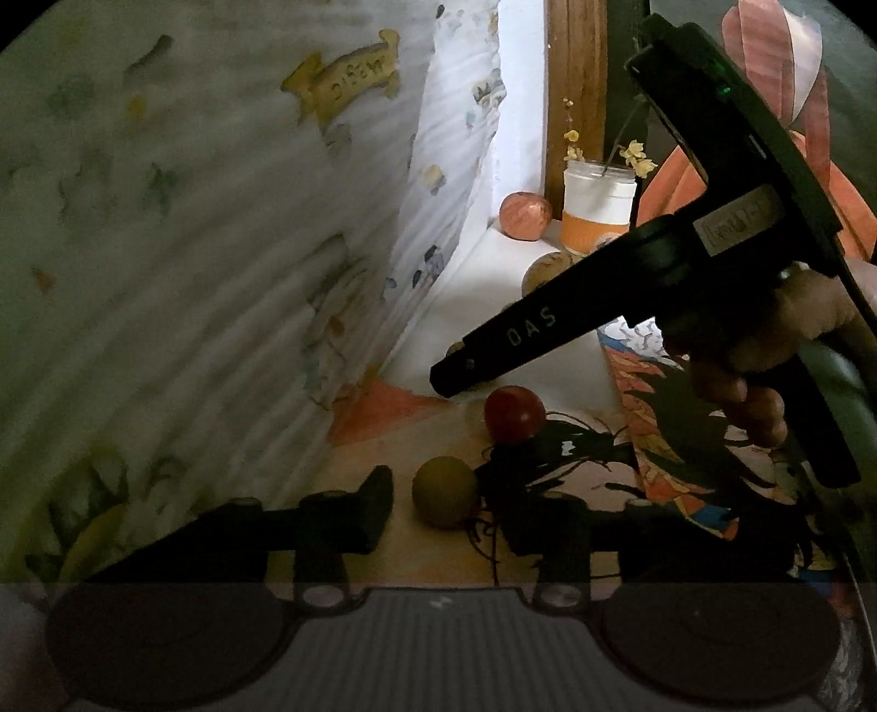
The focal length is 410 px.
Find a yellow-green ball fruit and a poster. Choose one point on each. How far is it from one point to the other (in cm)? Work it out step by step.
Yellow-green ball fruit: at (445, 491), depth ≈ 14.6 cm
Poster: at (395, 405), depth ≈ 20.3 cm
Difference across the image ≈ 3.7 cm
Depth difference = 20.3 - 14.6 = 5.7 cm
Total distance = √(difference across the image² + depth difference²) = √(3.7² + 5.7²) = 6.8 cm
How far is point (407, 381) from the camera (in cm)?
22.6
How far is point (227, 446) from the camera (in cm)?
8.5
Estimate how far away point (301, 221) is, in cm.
9.6
